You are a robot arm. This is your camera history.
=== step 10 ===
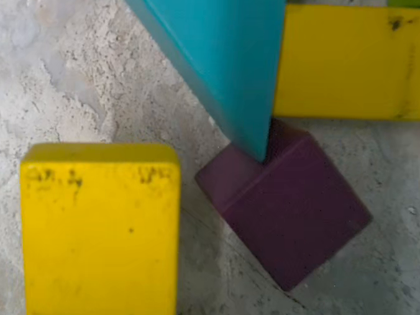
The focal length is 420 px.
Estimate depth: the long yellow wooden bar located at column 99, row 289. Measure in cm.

8.4 centimeters

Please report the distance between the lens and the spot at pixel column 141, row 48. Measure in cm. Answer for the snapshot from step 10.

13.0 centimeters

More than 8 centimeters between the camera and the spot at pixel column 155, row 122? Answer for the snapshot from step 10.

yep

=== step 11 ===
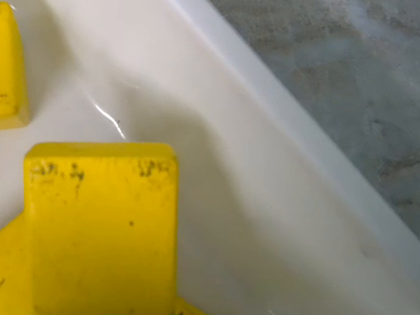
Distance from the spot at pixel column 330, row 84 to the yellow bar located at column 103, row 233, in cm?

11.6 centimeters

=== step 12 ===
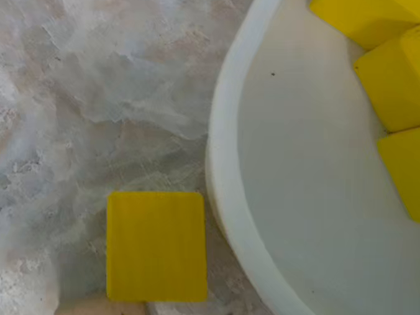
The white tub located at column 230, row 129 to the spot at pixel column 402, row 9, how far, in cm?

9.2 centimeters

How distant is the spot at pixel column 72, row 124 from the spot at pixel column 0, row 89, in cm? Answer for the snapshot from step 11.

3.1 centimeters

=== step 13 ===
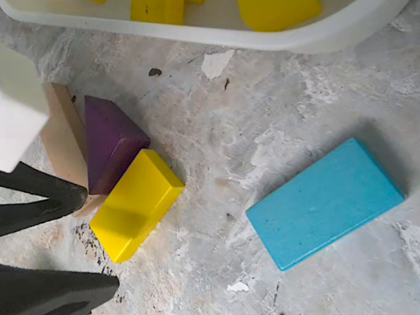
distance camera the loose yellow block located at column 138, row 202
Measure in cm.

24.7 centimeters

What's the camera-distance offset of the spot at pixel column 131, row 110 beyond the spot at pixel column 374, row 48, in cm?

5.6 centimeters

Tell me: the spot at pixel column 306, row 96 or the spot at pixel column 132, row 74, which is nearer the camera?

the spot at pixel column 306, row 96

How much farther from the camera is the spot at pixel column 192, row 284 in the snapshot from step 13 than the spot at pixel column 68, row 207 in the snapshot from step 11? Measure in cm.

17.2 centimeters

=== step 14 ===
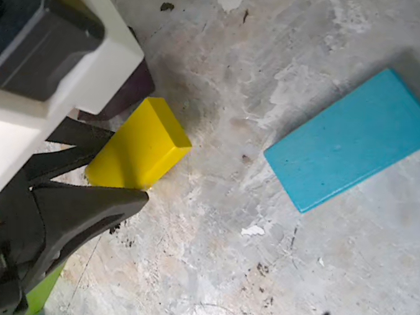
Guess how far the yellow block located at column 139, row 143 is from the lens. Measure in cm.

20.9 centimeters

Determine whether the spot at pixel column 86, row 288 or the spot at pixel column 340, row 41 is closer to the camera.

the spot at pixel column 340, row 41

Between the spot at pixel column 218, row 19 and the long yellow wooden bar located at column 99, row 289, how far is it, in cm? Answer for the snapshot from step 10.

6.8 centimeters

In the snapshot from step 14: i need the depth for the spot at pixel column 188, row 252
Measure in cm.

24.2 centimeters

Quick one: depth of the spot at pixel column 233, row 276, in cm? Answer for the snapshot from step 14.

23.2 centimeters

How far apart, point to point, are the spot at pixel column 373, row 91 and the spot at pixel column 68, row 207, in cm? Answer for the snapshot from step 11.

13.4 centimeters

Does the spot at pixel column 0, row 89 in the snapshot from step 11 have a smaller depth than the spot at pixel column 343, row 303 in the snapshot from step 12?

yep

